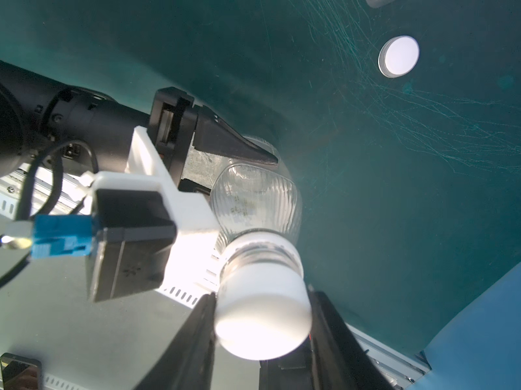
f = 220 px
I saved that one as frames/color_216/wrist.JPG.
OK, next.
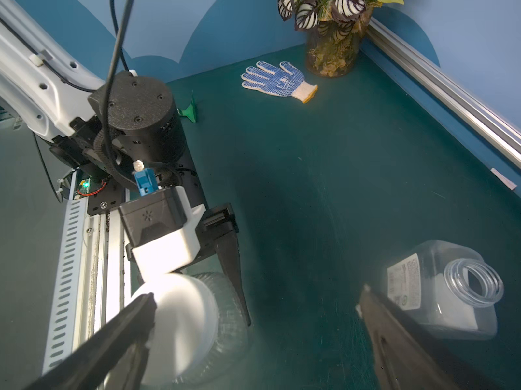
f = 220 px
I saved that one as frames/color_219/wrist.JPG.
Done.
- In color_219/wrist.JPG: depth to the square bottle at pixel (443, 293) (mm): 229
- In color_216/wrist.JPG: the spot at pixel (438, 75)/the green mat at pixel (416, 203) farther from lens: green mat at pixel (416, 203)
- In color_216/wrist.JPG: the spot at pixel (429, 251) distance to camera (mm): 363
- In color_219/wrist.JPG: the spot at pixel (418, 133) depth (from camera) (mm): 513
